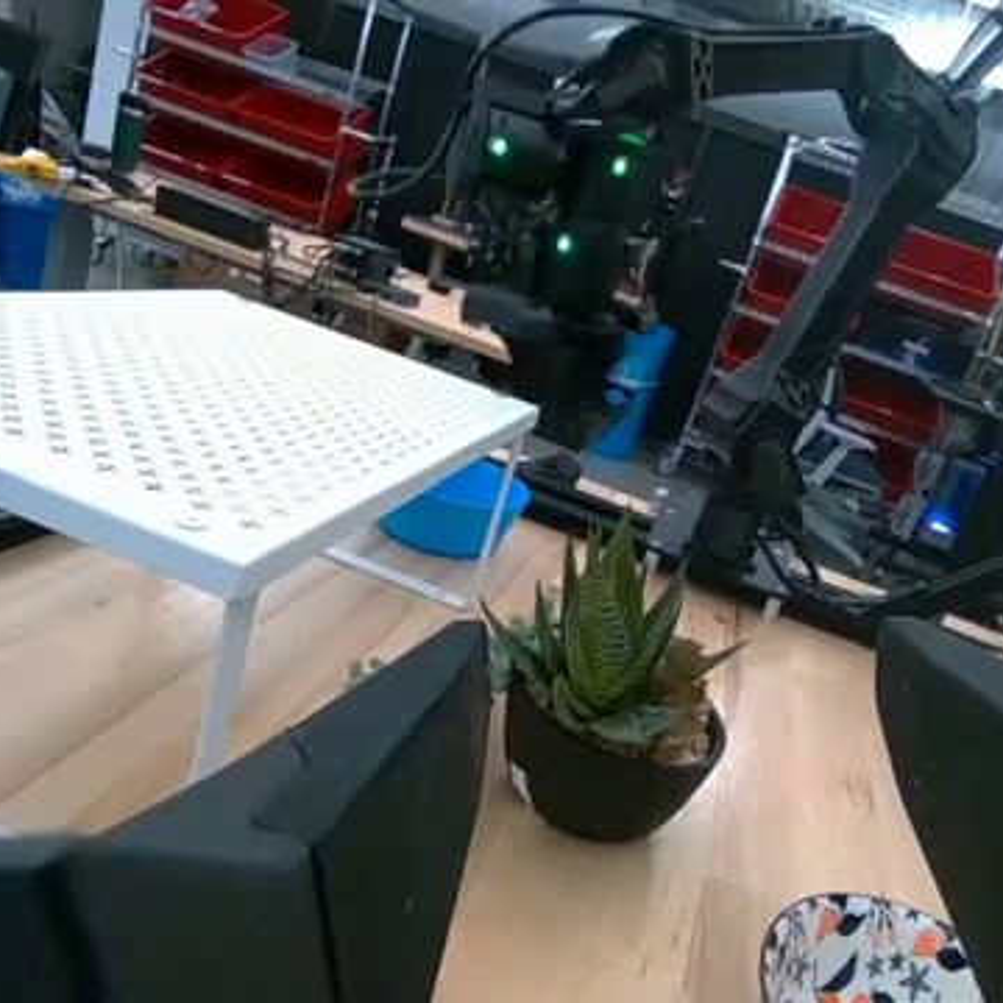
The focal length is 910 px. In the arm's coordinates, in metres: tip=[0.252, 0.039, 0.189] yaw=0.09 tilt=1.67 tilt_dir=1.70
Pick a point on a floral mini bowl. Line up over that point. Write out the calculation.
Floral mini bowl: pixel (859, 948)
Where the gripper would land: below the picture
Gap right in the picture ≈ 0.137 m
Gap up in the picture ≈ 0.176 m
Picture right, in the arm's axes = (cos(yaw), sin(yaw)) = (cos(0.09), sin(0.09)) = (0.996, 0.090)
Picture up, in the arm's axes = (-sin(yaw), cos(yaw)) = (-0.090, 0.996)
Move = gap right · picture right + gap up · picture up = 0.137 · (0.996, 0.090) + 0.176 · (-0.090, 0.996) = (0.121, 0.188) m
Goal = tip + move = (0.252, 0.039) + (0.121, 0.188) = (0.373, 0.227) m
Length of the move = √(0.121² + 0.188²) = 0.224 m
Lined up already (within 0.02 m)? 0.224 ≥ 0.02, so no
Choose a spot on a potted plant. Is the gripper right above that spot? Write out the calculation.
Potted plant: pixel (611, 720)
Where the gripper would land: below the picture
Gap right in the picture ≈ 0.032 m
Gap up in the picture ≈ 0.227 m
Picture right, in the arm's axes = (cos(yaw), sin(yaw)) = (cos(0.09), sin(0.09)) = (0.996, 0.090)
Picture up, in the arm's axes = (-sin(yaw), cos(yaw)) = (-0.090, 0.996)
Move = gap right · picture right + gap up · picture up = 0.032 · (0.996, 0.090) + 0.227 · (-0.090, 0.996) = (0.011, 0.229) m
Goal = tip + move = (0.252, 0.039) + (0.011, 0.229) = (0.263, 0.268) m
Length of the move = √(0.011² + 0.229²) = 0.229 m
Lined up (within 0.02 m)? 0.229 ≥ 0.02, so no
